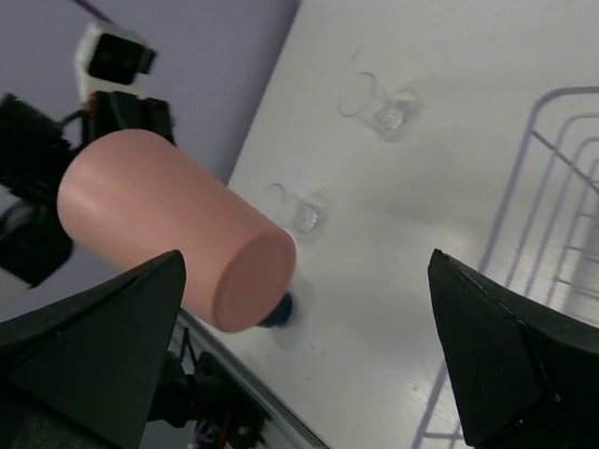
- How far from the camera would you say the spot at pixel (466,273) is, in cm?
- Roughly 11.4cm.
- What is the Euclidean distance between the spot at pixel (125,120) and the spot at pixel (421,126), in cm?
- Roughly 35.7cm.
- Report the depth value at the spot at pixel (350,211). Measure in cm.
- Roughly 59.3cm.
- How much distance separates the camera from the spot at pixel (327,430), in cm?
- Roughly 51.2cm.
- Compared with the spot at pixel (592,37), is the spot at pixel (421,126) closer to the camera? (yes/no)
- No.
